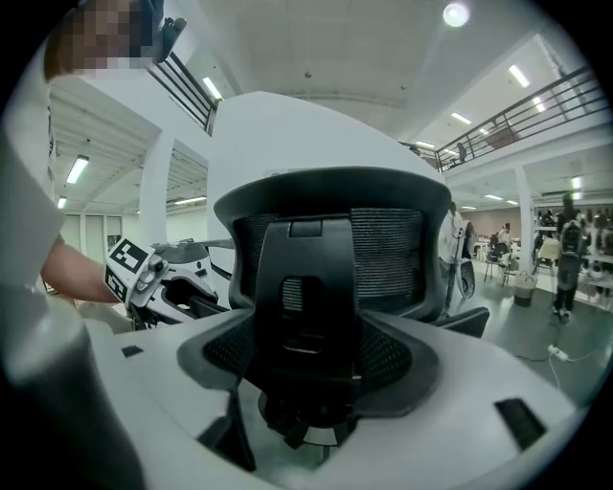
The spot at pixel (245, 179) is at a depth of 182.8 centimeters.
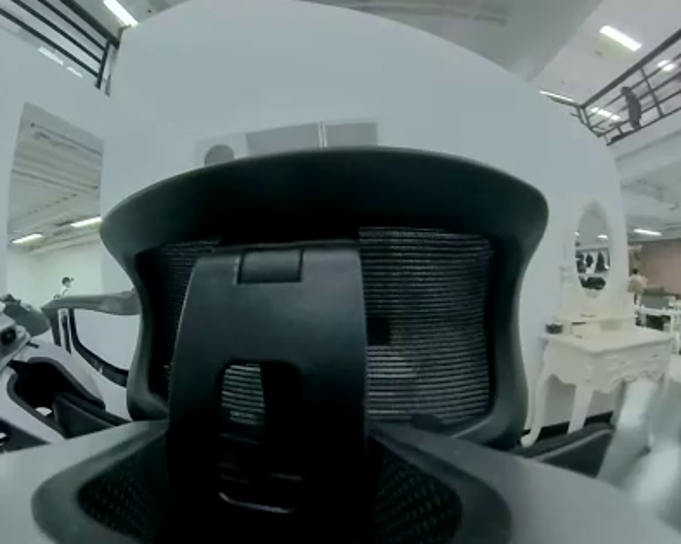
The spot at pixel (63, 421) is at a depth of 13.3 centimeters.
